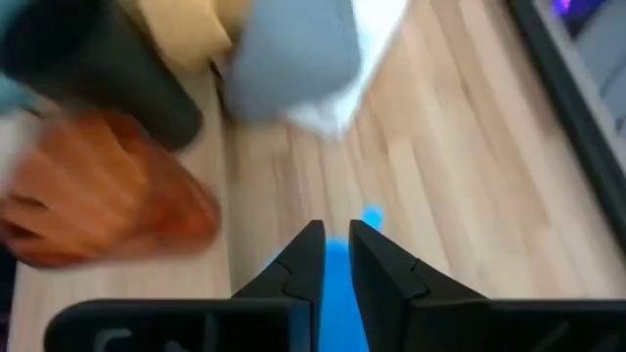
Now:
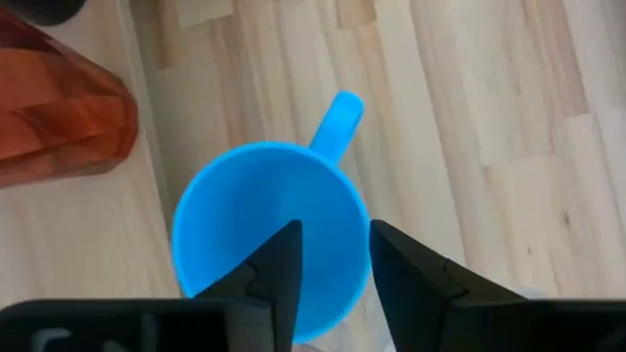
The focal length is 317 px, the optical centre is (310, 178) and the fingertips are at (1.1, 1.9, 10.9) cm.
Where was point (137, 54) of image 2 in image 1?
[224, 173]
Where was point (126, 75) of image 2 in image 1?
[216, 187]
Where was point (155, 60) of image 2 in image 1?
[231, 177]
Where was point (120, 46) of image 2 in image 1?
[215, 167]
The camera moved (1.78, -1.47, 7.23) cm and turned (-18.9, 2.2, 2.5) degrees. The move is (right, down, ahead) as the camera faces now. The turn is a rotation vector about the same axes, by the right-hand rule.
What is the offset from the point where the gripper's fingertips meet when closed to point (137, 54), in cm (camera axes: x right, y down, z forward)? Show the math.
Match in image 1: (224, 173)
Lens distortion: small
With the camera's turn undone = (224, 173) rotated by (18.9, -2.2, -2.5) degrees = (202, 68)
Shift in x = 202 - 137 = 65 px
Pixels from centre = 202 - 310 = -108 px
Depth = (focal length * move right - pixels from centre * move ahead) / shift = (317 * 1.78 - (-108) * 7.23) / 65 = (564.26 - (-780.84)) / 65 = 1345.1 / 65 = 20.7 cm
Right of the camera ≈ -11.5 cm
Down from the camera ≈ -8.2 cm
From the fingertips = (right, down, depth) - fingertips = (-11.5, -8.2, 20.7) - (1.1, 1.9, 10.9) = (-12.6, -10.1, 9.8) cm
Between the fingers? no
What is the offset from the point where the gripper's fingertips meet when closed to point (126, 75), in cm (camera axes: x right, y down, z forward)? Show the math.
Match in image 1: (216, 187)
Lens distortion: small
With the camera's turn undone = (216, 187) rotated by (18.9, -2.2, -2.5) degrees = (196, 84)
Shift in x = 196 - 126 = 70 px
Pixels from centre = 196 - 310 = -114 px
Depth = (focal length * move right - pixels from centre * move ahead) / shift = (317 * 1.78 - (-114) * 7.23) / 70 = (564.26 - (-824.22)) / 70 = 1388.48 / 70 = 19.8 cm
Right of the camera ≈ -11.6 cm
Down from the camera ≈ -6.5 cm
From the fingertips = (right, down, depth) - fingertips = (-11.6, -6.5, 19.8) - (1.1, 1.9, 10.9) = (-12.7, -8.4, 8.9) cm
Between the fingers? no
